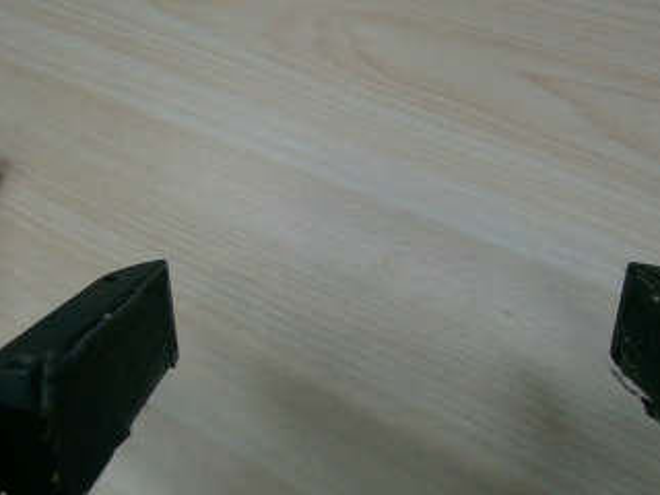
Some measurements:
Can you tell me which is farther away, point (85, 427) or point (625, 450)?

Point (625, 450) lies farther out.

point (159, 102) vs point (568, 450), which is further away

Point (159, 102) is more distant.

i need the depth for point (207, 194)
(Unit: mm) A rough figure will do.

151 mm, roughly.

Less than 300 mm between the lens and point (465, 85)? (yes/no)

yes

